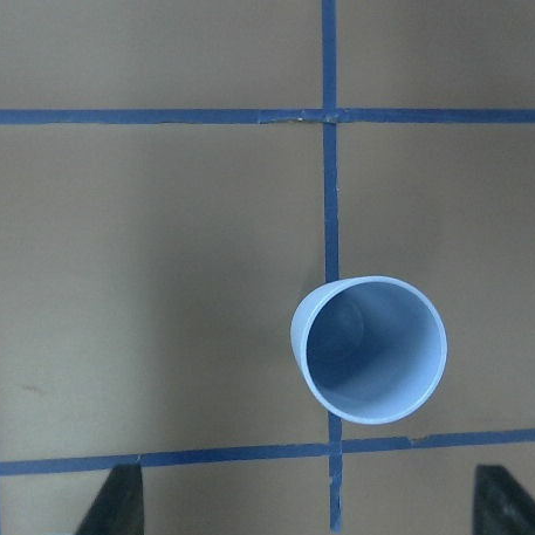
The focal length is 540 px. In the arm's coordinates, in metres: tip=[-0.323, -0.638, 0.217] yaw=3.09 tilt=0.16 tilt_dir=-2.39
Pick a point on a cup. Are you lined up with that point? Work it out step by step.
Cup: at (367, 334)
Spot straight below the gripper: (247, 366)
Offset right in the image ≈ 0.085 m
Offset up in the image ≈ 0.020 m
Image right, in the arm's axes = (cos(yaw), sin(yaw)) = (cos(3.09), sin(3.09)) = (-0.999, 0.052)
Image up, in the arm's axes = (-sin(yaw), cos(yaw)) = (-0.052, -0.999)
Move = offset right × image right + offset up × image up = 0.085 × (-0.999, 0.052) + 0.020 × (-0.052, -0.999) = (-0.086, -0.016) m
Goal = tip + move = (-0.323, -0.638) + (-0.086, -0.016) = (-0.409, -0.654) m
Length of the move = √((-0.086)² + (-0.016)²) = 0.087 m
Lined up (within 0.02 m)? 0.087 ≥ 0.02, so no
